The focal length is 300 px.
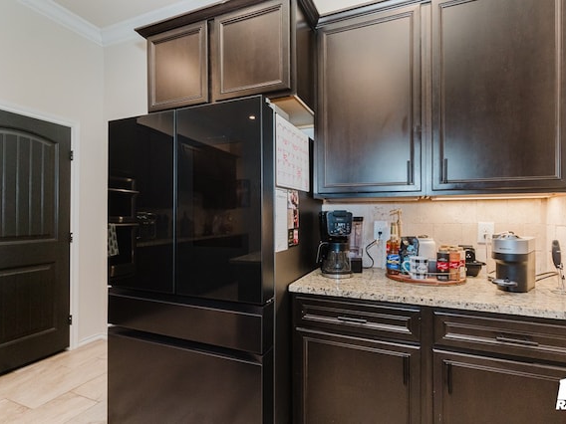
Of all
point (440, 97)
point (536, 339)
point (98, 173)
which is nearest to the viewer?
point (536, 339)

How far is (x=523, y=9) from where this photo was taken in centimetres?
145

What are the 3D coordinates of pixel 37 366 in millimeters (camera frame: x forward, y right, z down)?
(2616, -2042, 1292)

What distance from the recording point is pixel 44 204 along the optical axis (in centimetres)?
269

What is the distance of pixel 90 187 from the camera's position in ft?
10.0

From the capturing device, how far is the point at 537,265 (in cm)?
177

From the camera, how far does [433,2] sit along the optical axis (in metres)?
1.61

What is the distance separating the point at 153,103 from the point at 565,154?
2.29m

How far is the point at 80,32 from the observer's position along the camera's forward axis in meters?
2.96

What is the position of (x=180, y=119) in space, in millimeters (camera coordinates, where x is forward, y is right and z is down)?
(1601, -527, -478)

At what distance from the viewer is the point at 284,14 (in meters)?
1.62

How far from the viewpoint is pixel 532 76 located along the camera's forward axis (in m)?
1.43

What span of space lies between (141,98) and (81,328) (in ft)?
7.50

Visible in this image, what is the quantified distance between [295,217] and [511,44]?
139 cm

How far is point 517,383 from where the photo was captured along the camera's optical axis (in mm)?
1218

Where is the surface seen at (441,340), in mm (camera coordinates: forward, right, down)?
(1341, 716, 580)

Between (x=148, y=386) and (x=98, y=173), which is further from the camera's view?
(x=98, y=173)

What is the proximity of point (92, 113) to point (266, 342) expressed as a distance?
2932 mm

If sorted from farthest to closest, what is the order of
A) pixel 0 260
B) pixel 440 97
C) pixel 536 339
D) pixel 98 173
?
pixel 98 173 → pixel 0 260 → pixel 440 97 → pixel 536 339

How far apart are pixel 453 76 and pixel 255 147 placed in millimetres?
1122

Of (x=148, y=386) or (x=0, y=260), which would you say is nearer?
(x=148, y=386)

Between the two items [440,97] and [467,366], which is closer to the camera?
[467,366]

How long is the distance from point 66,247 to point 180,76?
203 cm
